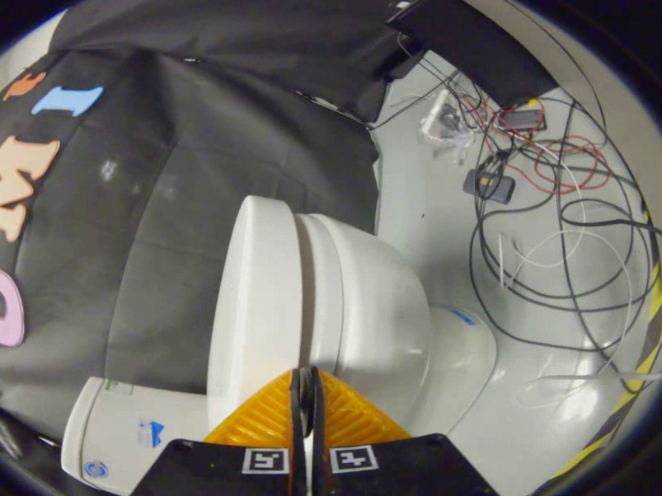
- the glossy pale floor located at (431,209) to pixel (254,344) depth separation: 479 mm
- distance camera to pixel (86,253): 464 mm
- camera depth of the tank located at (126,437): 207 mm
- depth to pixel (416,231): 631 mm
